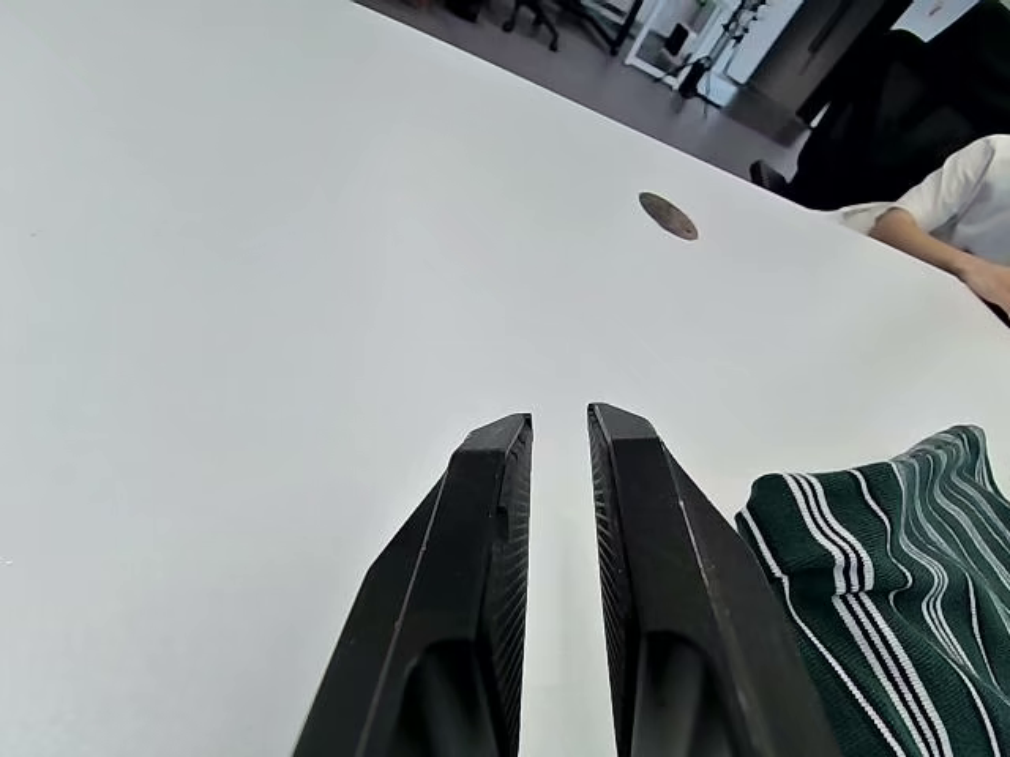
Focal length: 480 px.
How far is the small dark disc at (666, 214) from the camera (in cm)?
40.0
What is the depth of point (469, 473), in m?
0.071
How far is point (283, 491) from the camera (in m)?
0.140
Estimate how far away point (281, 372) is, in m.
0.164
